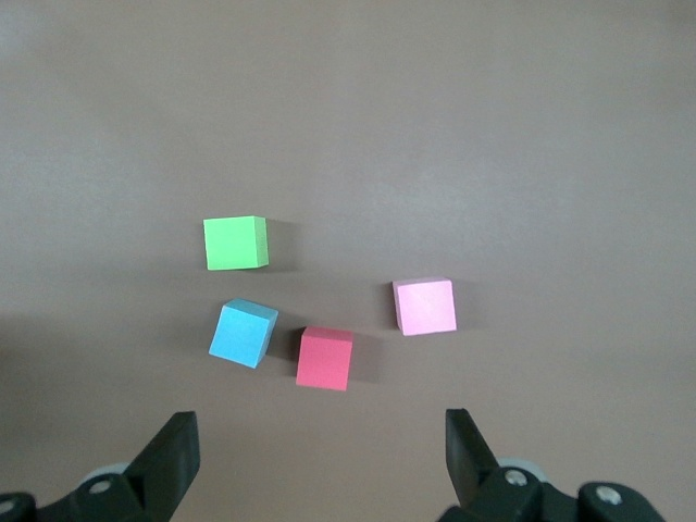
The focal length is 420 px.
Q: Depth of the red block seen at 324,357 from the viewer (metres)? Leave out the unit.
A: 0.495
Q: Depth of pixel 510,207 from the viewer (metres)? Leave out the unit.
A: 0.537
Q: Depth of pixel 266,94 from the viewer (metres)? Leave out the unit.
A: 0.535
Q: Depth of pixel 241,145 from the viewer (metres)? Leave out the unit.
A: 0.540
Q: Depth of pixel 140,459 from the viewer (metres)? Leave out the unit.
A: 0.116
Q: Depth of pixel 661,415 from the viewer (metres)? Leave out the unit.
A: 0.549
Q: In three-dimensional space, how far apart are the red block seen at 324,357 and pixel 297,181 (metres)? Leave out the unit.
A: 0.224
